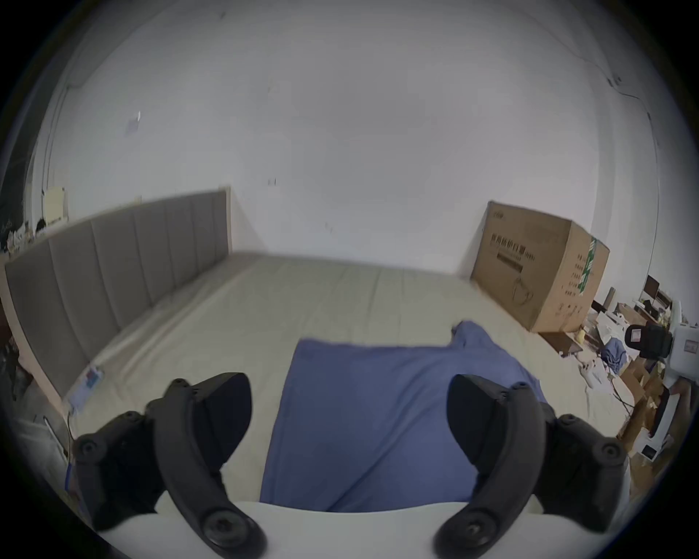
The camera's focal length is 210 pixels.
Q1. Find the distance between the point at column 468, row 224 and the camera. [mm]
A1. Depth: 1066mm.

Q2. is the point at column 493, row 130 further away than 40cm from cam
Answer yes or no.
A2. Yes.

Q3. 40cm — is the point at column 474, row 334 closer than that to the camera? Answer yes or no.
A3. No.

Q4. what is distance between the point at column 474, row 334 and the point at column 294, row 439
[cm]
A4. That's roughly 59.0cm.

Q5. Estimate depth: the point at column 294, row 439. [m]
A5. It's 0.274m away.

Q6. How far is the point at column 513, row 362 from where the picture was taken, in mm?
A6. 478mm or so.

